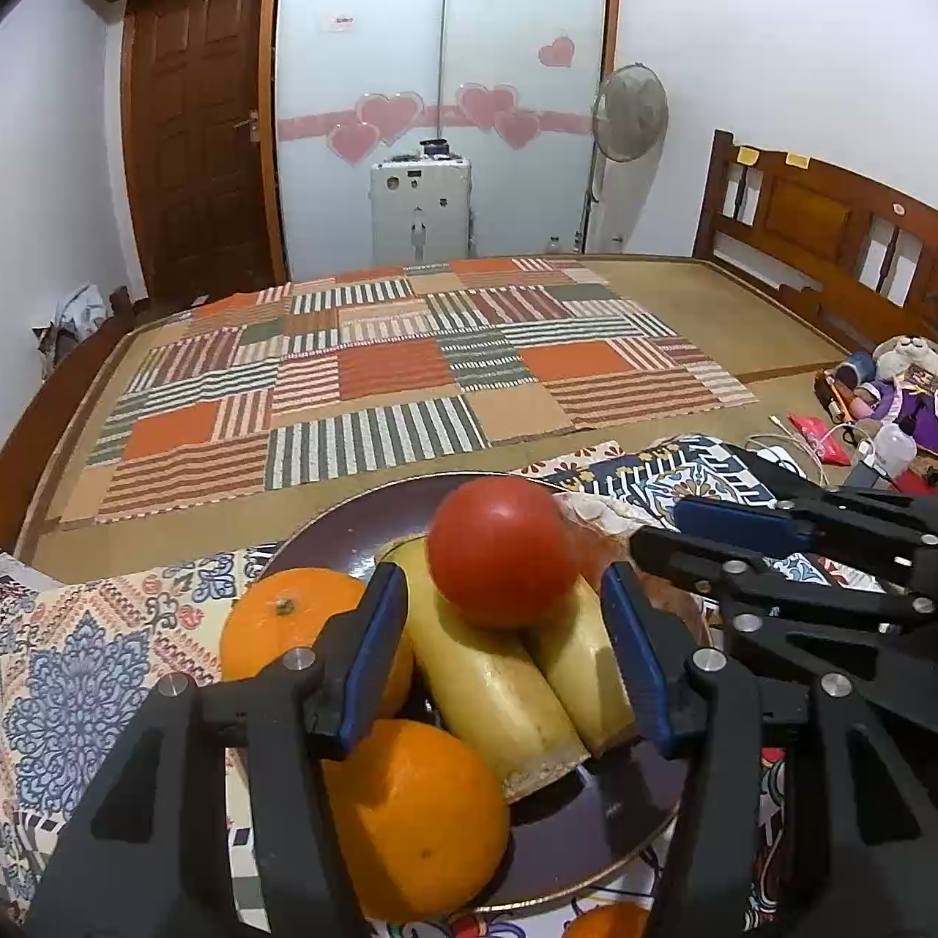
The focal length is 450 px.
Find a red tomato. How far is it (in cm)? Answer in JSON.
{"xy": [499, 540], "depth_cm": 12.7}
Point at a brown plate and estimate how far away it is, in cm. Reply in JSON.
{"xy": [580, 827], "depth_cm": 11.2}
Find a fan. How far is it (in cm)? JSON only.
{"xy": [629, 116], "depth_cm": 126.5}
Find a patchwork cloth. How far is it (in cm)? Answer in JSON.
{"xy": [332, 377], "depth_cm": 68.9}
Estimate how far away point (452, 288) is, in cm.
100.5
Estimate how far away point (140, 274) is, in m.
1.767
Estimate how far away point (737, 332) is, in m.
0.951
